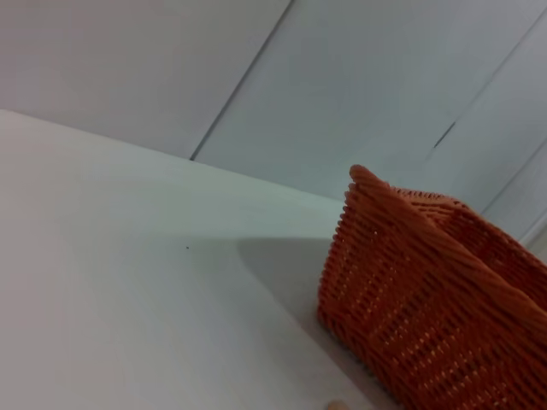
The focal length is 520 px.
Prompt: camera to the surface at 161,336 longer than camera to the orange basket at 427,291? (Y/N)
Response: N

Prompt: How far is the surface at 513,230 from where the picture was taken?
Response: Roughly 108.3cm

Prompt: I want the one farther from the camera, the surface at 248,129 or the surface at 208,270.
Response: The surface at 248,129

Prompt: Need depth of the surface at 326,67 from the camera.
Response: Roughly 47.7cm

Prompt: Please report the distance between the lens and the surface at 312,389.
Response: Roughly 26.5cm

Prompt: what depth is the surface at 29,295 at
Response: Roughly 20.5cm

